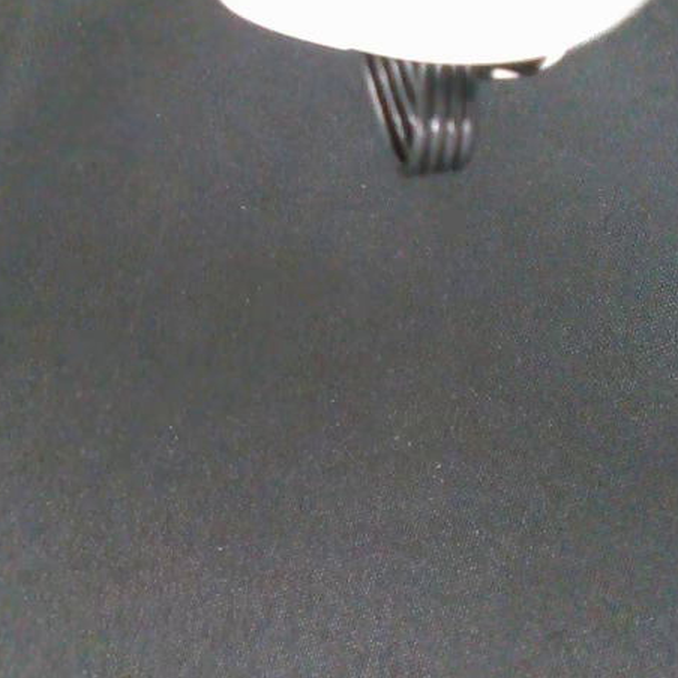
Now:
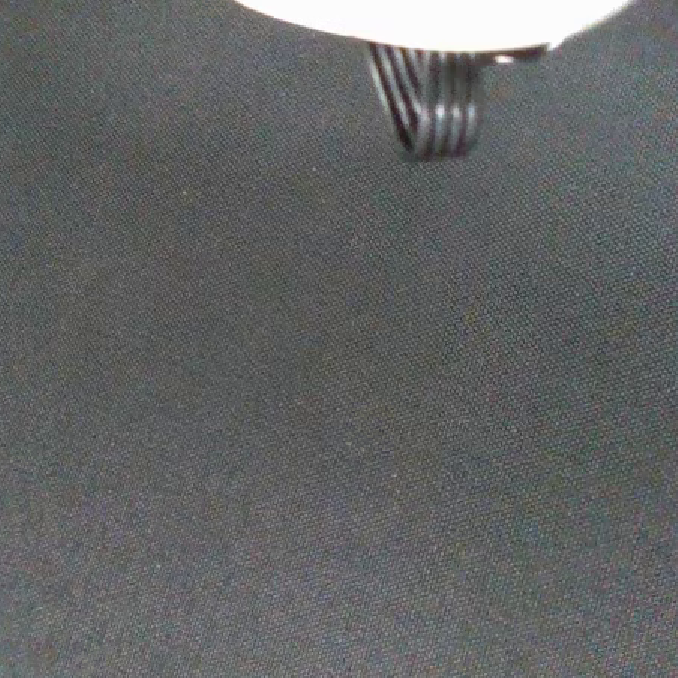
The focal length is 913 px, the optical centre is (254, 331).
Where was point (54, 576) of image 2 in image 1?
[123, 558]
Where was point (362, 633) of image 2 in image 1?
[409, 610]
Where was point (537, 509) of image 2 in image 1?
[571, 497]
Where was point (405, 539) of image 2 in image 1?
[449, 524]
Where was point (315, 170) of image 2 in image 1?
[364, 187]
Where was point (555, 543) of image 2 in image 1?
[587, 528]
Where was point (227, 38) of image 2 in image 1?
[282, 67]
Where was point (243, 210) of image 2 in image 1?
[298, 224]
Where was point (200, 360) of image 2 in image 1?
[257, 360]
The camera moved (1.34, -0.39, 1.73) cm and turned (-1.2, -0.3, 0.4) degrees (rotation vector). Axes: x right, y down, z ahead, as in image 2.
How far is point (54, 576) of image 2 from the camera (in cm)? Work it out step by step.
Match in image 1: (123, 558)
Lens distortion: small
With the camera's turn undone = (123, 558) rotated by (1.2, 0.3, -0.4) degrees = (130, 539)
Shift in x = 130 - 54 = 76 px
Pixels from centre = 130 - 254 = -124 px
Depth = (focal length * move right - pixels from centre * move ahead) / shift = (913 * 1.34 - (-124) * 1.73) / 76 = (1223.42 - (-214.52)) / 76 = 1437.94 / 76 = 18.9 cm
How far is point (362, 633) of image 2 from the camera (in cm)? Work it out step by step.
Match in image 1: (409, 610)
Lens distortion: small
With the camera's turn undone = (409, 610) rotated by (1.2, 0.3, -0.4) degrees = (415, 588)
Shift in x = 415 - 362 = 53 px
Pixels from centre = 415 - 254 = 161 px
Depth = (focal length * move right - pixels from centre * move ahead) / shift = (913 * 1.34 - 161 * 1.73) / 53 = (1223.42 - 278.53) / 53 = 944.89 / 53 = 17.8 cm
